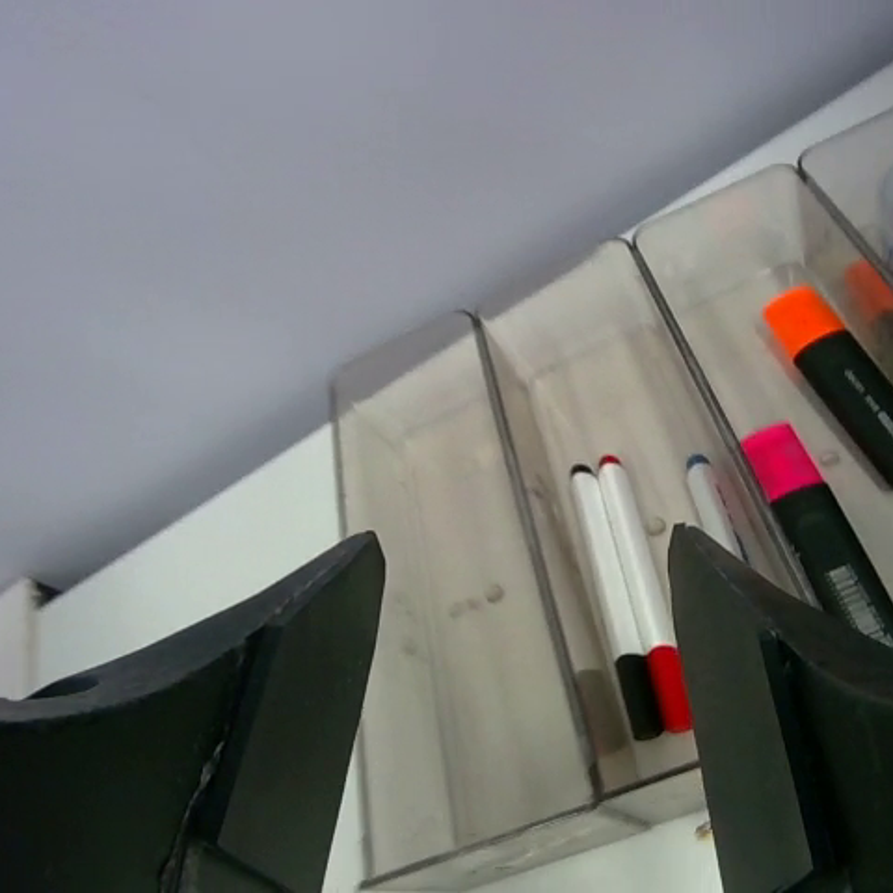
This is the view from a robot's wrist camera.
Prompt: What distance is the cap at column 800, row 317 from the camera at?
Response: The cap at column 800, row 317 sits about 0.318m away.

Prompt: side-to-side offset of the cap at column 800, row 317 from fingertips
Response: 0.115m to the right.

